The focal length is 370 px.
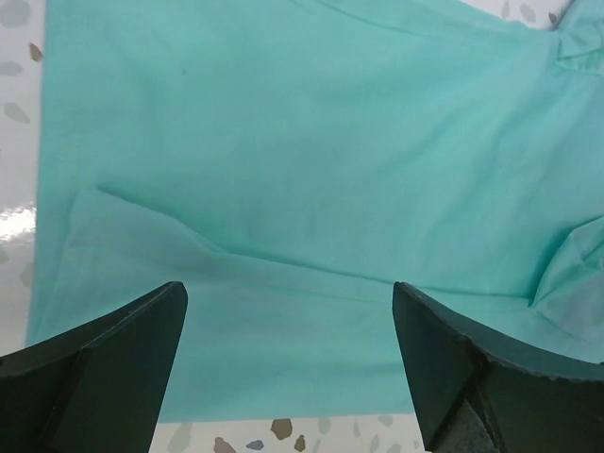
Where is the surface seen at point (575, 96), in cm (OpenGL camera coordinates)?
(25.8, 12.8, -35.1)

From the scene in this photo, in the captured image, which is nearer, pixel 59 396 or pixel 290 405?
pixel 59 396

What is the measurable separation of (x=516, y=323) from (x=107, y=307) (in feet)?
1.108

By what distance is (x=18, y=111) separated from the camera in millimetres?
184

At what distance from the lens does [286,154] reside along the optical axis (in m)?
0.241

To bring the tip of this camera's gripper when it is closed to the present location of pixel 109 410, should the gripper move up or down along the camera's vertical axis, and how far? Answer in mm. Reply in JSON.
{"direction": "down", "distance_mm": 20}

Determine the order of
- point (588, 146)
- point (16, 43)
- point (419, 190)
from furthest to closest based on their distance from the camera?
point (588, 146), point (419, 190), point (16, 43)

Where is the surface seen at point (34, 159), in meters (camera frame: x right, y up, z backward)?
(-0.141, 0.036, -0.188)

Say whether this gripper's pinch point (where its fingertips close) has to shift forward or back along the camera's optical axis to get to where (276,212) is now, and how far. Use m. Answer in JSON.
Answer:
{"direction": "forward", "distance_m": 0.093}

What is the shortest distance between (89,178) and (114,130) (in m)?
0.030

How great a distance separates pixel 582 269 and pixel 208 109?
392 millimetres

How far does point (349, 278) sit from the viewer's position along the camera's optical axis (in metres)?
0.265

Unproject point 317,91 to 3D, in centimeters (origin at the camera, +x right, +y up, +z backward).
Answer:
(0.6, 9.3, -24.6)

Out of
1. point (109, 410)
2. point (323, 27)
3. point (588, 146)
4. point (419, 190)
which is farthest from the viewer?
point (588, 146)

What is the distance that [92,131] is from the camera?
19.7 centimetres

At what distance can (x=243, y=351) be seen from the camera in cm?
23.8

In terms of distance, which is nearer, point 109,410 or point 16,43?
point 109,410

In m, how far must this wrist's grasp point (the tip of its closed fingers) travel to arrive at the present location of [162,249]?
0.103

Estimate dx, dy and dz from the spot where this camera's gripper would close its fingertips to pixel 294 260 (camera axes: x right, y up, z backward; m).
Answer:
(-0.001, 0.004, -0.101)

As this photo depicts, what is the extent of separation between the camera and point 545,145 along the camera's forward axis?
33.9 cm

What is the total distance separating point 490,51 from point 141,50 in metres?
0.270

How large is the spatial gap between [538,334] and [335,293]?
23.1 cm

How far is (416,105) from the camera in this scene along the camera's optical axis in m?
0.278

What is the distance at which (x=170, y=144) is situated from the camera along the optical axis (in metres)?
0.213

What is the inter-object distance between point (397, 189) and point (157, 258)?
0.572ft

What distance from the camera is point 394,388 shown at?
0.288 m

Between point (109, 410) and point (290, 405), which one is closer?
point (109, 410)
